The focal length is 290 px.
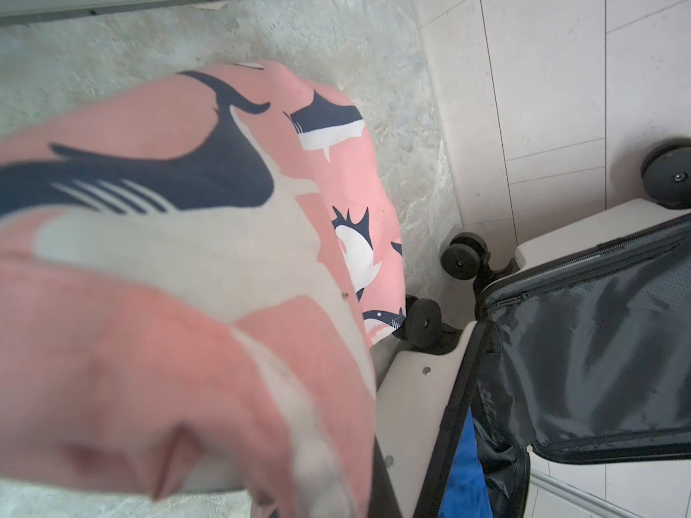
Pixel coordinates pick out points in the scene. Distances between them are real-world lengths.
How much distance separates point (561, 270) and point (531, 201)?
0.16m

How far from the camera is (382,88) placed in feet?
1.17

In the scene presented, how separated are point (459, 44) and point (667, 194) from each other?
317 millimetres

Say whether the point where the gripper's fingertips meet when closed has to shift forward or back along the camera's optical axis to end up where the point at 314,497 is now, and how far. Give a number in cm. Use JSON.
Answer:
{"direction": "back", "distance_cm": 3.1}

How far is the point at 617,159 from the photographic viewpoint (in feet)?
1.28

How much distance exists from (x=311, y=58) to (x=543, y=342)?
18.36 inches

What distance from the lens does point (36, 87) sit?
0.16 m

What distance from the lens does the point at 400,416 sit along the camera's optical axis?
29.8 centimetres

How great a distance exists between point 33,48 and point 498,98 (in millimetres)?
490

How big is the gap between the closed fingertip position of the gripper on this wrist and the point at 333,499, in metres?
0.03

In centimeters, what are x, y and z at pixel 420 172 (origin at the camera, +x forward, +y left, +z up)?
(41.6, -10.6, 11.4)

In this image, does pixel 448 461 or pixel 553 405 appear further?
pixel 553 405

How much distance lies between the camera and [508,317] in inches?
16.10

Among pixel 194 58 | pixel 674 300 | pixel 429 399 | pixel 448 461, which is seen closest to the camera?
pixel 194 58

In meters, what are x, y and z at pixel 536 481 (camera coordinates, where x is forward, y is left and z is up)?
(0.815, -0.566, -0.616)

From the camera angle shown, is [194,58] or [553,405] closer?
[194,58]

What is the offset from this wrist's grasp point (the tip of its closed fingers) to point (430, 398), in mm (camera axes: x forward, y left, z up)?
(203, -88, -81)

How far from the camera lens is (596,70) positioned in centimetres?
36.1

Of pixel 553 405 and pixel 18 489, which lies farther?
pixel 553 405

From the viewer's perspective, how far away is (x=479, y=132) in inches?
18.55

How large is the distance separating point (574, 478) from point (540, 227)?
28.30 inches

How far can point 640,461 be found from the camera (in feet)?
1.46

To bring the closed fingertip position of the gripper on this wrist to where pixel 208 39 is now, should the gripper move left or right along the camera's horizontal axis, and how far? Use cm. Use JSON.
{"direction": "left", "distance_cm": 9.9}

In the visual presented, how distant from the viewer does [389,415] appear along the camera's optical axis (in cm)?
30.7

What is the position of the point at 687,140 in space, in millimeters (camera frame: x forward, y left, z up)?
(337, -397, 128)

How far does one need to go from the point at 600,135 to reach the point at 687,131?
0.259 ft

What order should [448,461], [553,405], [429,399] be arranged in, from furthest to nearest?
[553,405], [429,399], [448,461]
